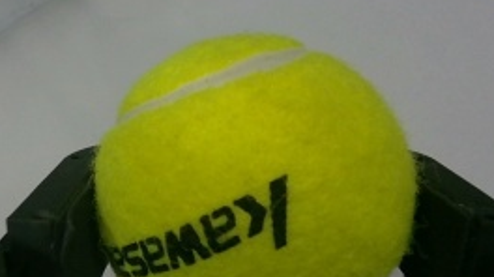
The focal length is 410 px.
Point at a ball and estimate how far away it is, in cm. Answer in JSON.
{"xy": [255, 195], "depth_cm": 6.4}
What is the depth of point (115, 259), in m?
0.08
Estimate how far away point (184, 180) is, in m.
0.07
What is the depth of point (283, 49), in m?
0.07
